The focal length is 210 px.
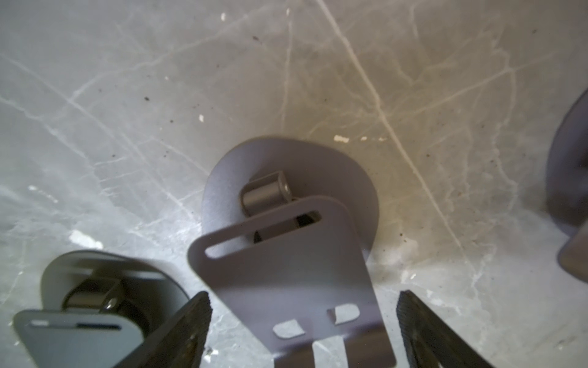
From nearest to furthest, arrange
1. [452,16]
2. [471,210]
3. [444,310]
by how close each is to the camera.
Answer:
[452,16] → [471,210] → [444,310]

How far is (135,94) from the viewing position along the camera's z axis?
0.082 m

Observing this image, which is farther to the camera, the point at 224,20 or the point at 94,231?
the point at 94,231

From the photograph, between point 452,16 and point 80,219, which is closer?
point 452,16

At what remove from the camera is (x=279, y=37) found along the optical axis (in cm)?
7.6

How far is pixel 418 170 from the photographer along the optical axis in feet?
0.303

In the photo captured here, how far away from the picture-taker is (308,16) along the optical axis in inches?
2.92

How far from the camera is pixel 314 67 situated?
7.9 cm

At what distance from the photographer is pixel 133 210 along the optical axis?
9.8 centimetres

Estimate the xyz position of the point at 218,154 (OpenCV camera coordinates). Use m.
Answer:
(-0.036, -0.013, 0.090)

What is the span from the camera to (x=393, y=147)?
0.089 meters

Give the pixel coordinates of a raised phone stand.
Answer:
[287, 280]

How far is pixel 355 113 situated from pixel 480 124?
53mm

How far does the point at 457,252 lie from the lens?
0.106 m

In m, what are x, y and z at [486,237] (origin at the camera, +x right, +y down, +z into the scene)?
(0.093, 0.024, 0.103)

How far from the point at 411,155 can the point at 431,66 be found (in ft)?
0.105

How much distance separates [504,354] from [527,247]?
7.7 centimetres

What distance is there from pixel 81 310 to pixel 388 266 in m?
0.147
